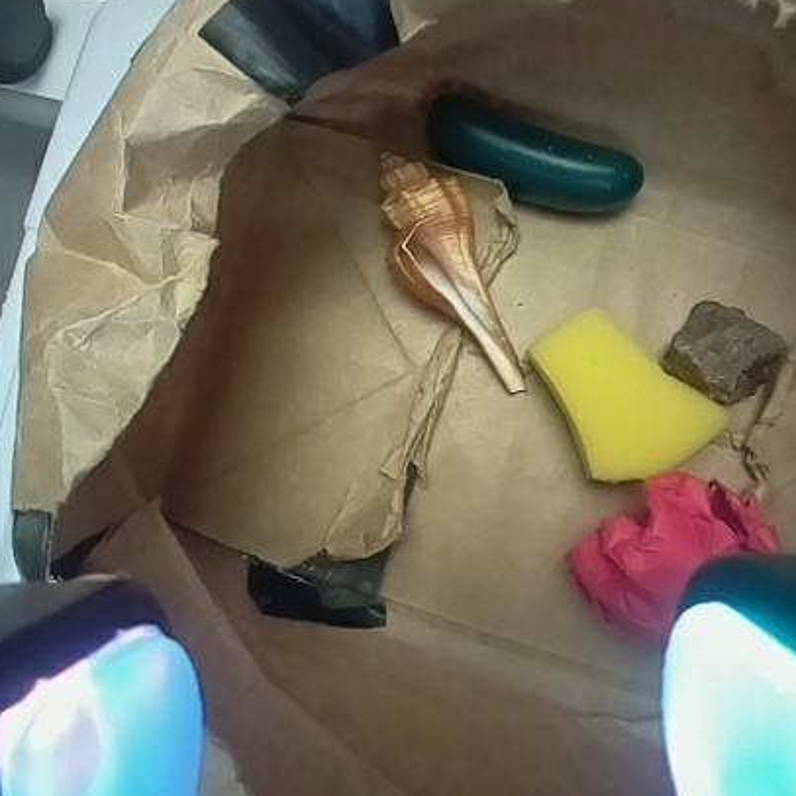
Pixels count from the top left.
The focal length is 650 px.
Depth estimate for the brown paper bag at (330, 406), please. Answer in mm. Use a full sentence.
The z-distance from the camera to the brown paper bag at (330, 406) is 227 millimetres.
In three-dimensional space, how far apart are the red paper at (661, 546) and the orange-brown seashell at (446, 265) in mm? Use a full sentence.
The Euclidean distance from the red paper at (661, 546) to the orange-brown seashell at (446, 265) measures 104 millimetres.
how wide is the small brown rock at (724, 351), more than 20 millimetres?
yes
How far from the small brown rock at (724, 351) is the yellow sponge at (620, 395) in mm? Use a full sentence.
Measured in 3D, the distance from the yellow sponge at (620, 395) to the small brown rock at (724, 351) is 33 millimetres.
